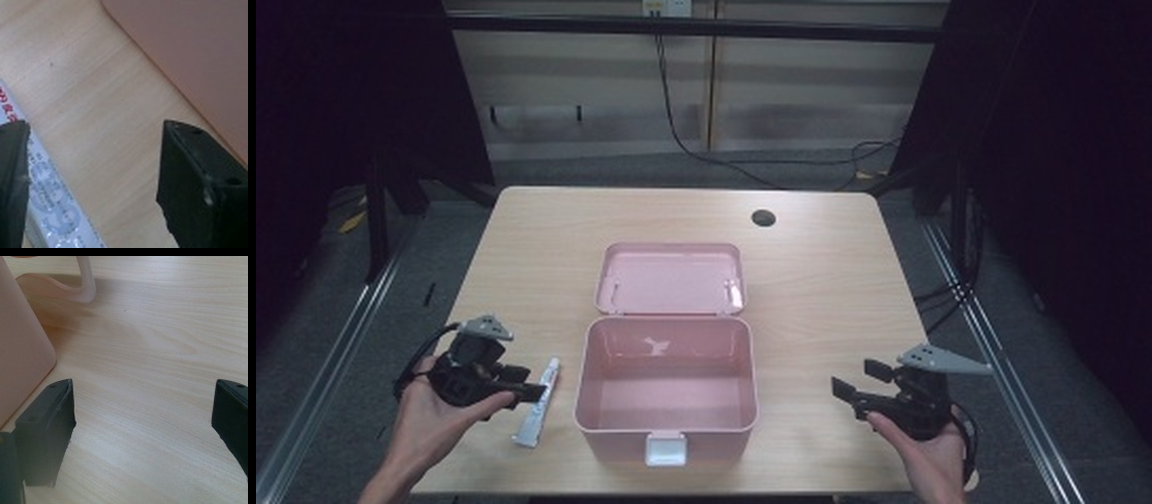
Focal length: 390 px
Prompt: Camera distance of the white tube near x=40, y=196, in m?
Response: 0.157 m.

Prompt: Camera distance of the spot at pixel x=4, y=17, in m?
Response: 0.187 m.

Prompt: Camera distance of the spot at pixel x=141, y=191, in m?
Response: 0.189 m.

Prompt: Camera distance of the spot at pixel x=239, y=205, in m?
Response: 0.077 m.

